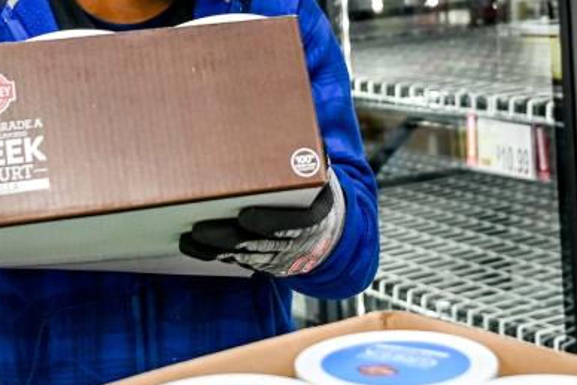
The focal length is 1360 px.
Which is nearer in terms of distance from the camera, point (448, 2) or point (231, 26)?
point (231, 26)

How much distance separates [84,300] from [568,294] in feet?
6.34

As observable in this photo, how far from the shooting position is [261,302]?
6.69ft

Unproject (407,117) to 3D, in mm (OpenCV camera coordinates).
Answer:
(365, -231, 4162)

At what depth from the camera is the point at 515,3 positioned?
4.67 meters

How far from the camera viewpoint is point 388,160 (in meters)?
4.54

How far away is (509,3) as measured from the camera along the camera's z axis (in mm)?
4611

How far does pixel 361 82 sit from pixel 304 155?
97.3 inches

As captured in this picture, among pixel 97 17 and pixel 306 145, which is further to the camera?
pixel 97 17

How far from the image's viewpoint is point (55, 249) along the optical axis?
1576mm

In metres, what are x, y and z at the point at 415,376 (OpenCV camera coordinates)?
(0.11, 0.16, 1.19)

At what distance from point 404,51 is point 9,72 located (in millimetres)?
3028

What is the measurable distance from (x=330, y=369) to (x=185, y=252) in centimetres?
37

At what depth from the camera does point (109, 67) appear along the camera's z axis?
4.38 ft

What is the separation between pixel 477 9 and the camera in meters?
4.42

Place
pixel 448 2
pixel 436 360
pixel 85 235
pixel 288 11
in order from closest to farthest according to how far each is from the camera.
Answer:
1. pixel 436 360
2. pixel 85 235
3. pixel 288 11
4. pixel 448 2

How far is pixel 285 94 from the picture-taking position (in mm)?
1383

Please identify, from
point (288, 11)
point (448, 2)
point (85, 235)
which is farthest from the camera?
point (448, 2)

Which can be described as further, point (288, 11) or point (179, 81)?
point (288, 11)

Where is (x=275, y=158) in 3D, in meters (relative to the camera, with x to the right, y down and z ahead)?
(-0.01, -0.03, 1.37)

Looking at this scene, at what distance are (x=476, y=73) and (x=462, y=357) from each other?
273 cm

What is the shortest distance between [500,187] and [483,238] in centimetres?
41

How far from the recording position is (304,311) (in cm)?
411
